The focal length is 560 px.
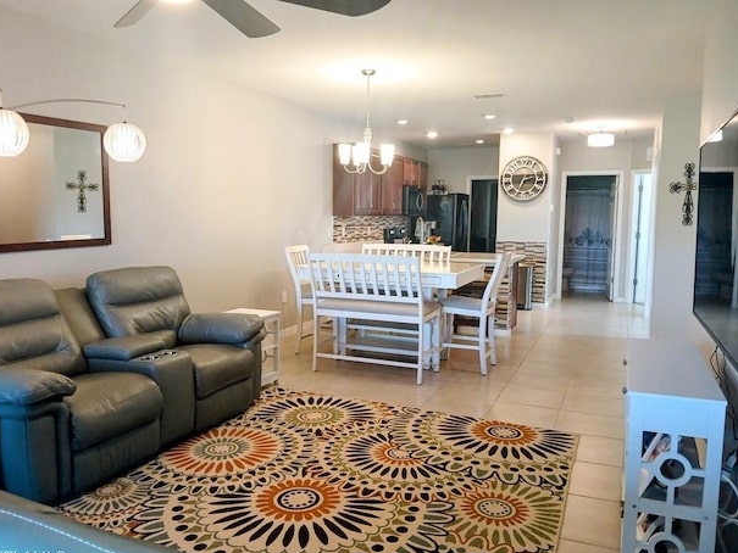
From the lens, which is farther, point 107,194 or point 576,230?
point 576,230

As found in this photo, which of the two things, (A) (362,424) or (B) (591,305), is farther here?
(B) (591,305)

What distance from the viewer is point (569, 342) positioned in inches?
227

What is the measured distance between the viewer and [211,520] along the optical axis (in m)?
2.33

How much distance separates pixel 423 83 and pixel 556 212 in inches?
174

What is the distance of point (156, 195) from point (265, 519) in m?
2.70

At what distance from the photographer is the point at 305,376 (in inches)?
176

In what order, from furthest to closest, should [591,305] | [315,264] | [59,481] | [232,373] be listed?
[591,305], [315,264], [232,373], [59,481]

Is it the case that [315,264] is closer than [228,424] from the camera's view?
No

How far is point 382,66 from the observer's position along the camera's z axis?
4222 millimetres

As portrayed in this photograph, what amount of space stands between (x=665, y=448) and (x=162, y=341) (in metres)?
2.68

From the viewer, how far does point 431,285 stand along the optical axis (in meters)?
4.37

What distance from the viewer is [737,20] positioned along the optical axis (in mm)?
2688

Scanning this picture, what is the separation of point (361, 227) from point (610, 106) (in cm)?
333

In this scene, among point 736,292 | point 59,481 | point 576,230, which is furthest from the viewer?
point 576,230

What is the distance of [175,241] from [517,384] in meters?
2.89

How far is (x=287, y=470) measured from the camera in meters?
2.80

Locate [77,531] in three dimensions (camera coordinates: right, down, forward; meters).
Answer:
(-0.43, 0.38, 0.82)

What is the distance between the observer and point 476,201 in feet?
30.9

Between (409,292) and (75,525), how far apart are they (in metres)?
3.52

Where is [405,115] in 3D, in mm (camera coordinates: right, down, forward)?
(414, -1833, 6342)

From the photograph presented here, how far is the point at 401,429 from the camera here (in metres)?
3.35

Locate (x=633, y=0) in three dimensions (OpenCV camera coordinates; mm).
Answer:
(1388, -1449, 2950)
